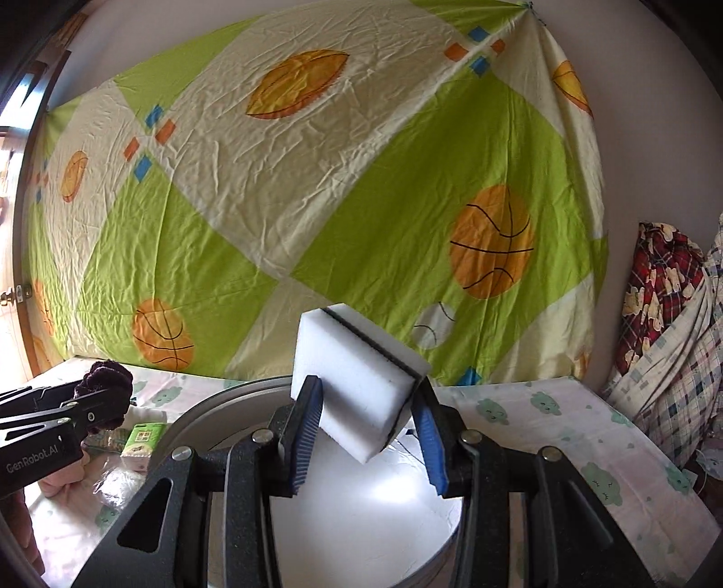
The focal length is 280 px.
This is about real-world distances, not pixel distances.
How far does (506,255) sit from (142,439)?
1.730 feet

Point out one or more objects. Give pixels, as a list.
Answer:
- scrunchie [118, 388]

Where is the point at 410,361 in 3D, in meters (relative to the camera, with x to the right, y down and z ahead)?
(0.019, 0.020, 0.111)

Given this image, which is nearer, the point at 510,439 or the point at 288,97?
the point at 510,439

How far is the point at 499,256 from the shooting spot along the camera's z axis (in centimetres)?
35.6

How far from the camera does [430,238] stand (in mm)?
364

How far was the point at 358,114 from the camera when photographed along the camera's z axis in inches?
11.93

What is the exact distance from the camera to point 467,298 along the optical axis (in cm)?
37.4

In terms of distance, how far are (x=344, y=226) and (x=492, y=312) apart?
0.243 m

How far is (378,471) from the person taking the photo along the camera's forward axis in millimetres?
237

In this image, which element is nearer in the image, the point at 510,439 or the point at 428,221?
the point at 510,439

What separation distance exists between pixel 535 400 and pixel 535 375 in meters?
0.076

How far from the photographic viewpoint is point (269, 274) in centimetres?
36.3

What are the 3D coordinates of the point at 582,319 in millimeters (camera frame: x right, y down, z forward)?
(334, 12, 330)

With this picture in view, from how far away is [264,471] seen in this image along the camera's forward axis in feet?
0.209

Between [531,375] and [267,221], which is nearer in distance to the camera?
[267,221]

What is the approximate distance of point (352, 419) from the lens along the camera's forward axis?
0.378 ft

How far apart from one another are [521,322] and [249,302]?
0.407 metres
